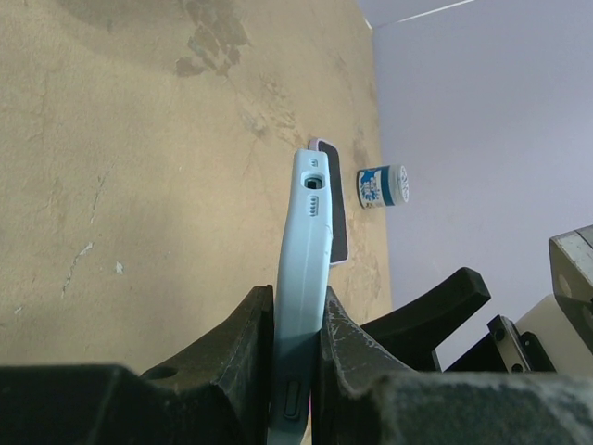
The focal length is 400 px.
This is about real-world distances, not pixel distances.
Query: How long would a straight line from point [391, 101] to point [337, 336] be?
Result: Approximately 80.5 cm.
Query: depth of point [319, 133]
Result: The depth is 50.1 cm.
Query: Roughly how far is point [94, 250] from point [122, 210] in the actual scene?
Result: Around 2.8 cm.
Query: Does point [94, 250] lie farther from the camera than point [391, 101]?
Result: no
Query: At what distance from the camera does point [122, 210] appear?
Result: Somewhere near 22.5 cm.
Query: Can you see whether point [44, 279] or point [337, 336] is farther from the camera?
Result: My answer is point [44, 279].
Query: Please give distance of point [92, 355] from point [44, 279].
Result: Roughly 4.5 cm.
